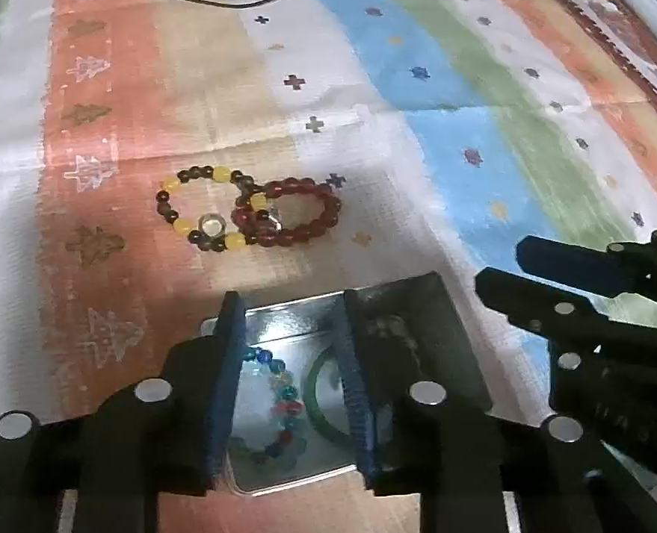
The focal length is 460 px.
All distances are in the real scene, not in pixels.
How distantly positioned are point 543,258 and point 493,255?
0.178 m

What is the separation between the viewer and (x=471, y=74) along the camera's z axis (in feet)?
1.558

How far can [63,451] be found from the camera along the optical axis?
69 mm

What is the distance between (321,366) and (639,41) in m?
0.935

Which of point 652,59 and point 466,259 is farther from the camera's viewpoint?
point 652,59

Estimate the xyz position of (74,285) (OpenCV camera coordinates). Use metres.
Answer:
(-0.163, 0.017, 0.265)

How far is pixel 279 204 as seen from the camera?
1.114 ft

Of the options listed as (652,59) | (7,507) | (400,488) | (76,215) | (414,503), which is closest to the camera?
(7,507)

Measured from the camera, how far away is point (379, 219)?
1.159 ft

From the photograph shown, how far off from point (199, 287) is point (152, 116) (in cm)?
16.2

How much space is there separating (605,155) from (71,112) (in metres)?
0.575

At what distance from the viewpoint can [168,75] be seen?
0.373 metres

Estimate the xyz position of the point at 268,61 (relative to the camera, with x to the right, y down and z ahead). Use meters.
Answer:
(-0.056, -0.197, 0.409)

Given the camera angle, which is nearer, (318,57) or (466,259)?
(466,259)

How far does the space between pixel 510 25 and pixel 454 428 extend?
669mm

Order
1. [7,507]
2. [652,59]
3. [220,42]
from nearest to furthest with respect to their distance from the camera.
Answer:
1. [7,507]
2. [220,42]
3. [652,59]

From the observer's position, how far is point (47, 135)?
12.20 inches

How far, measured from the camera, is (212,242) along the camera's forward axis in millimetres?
312

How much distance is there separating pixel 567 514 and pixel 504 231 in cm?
34.8

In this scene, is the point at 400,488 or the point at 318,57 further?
the point at 318,57

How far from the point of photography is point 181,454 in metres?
0.074

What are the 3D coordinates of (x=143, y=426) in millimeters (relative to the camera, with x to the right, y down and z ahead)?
(-32, 30, 75)

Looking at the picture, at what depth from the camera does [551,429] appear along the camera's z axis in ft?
0.240
